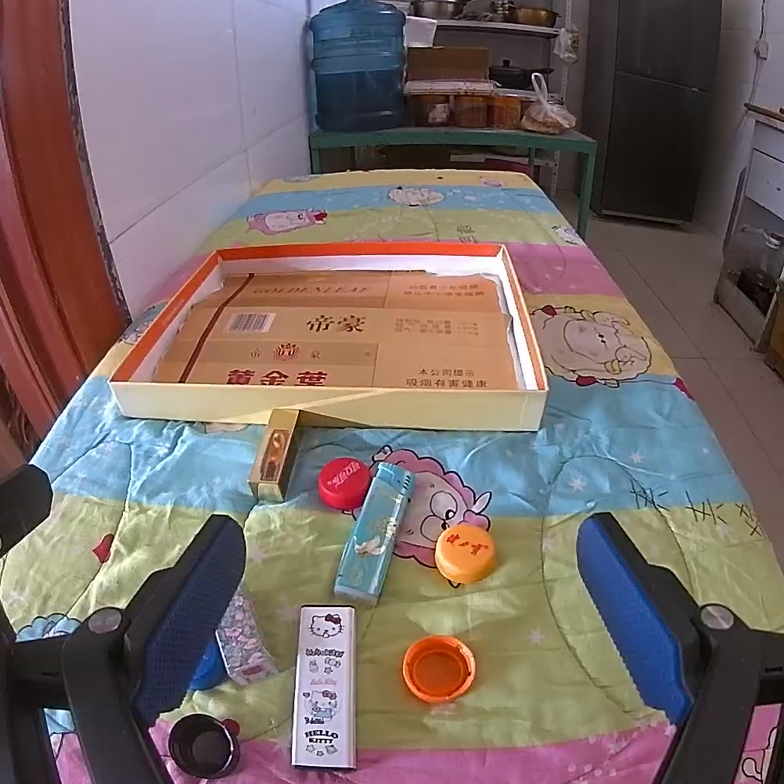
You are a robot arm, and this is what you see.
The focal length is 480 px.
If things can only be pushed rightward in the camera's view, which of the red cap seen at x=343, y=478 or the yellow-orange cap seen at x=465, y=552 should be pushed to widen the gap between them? the yellow-orange cap
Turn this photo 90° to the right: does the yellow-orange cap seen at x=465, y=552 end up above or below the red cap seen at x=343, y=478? below
